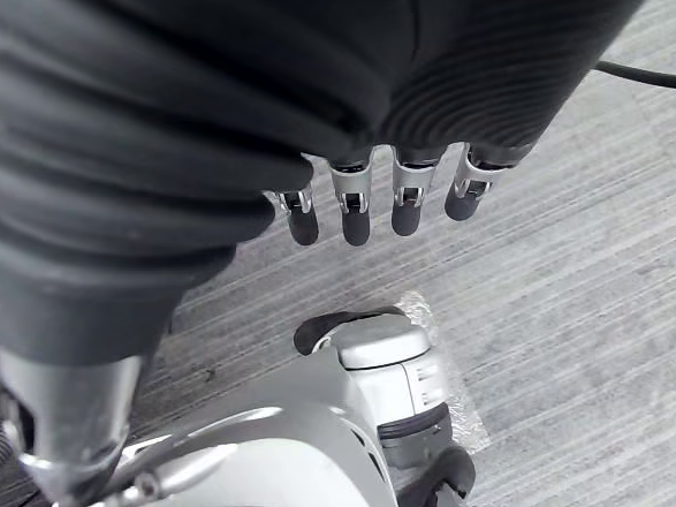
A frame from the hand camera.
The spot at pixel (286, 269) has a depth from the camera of twenty-three inches.
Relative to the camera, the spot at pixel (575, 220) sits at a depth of twenty-three inches.
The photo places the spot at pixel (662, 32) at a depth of twenty-five inches.
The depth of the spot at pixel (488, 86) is three inches.
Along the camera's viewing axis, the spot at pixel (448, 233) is twenty-three inches out.
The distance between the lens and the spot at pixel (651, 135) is twenty-four inches.
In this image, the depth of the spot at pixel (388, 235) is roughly twenty-three inches.
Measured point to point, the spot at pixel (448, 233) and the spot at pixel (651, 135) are sixteen inches apart.
